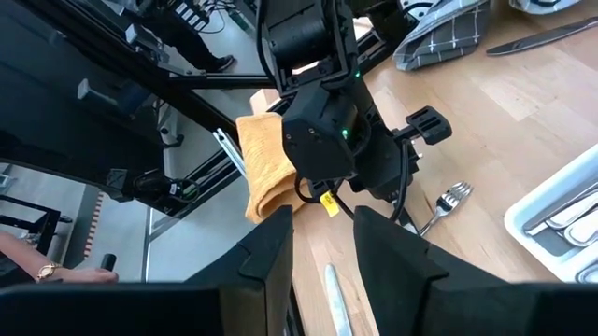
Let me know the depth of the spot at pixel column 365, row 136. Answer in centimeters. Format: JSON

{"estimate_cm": 31.1}

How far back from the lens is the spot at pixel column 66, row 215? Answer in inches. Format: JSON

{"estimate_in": 133.6}

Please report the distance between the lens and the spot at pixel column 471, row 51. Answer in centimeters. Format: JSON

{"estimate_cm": 46.2}

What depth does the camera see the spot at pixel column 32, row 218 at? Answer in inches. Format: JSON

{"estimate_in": 131.9}

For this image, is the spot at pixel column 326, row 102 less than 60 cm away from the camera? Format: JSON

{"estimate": true}

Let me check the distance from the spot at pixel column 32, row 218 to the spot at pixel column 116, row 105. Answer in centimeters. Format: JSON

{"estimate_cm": 198.1}

